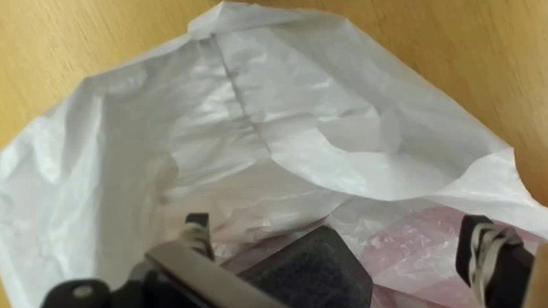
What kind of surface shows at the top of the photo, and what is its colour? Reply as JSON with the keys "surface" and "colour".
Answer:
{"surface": "wood-look surface", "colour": "yellowish brown"}
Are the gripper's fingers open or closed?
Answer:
The gripper is open, with its fingers spread apart.
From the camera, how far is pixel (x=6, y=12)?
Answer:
About 34.1 centimeters
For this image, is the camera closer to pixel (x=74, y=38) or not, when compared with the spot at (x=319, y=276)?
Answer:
No
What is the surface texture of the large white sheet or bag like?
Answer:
It is thin and crinkled, with many creases and folds.
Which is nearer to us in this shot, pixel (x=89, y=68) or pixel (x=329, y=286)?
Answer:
Pixel (x=329, y=286)
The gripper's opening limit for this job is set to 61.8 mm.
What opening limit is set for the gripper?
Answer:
61.8 mm
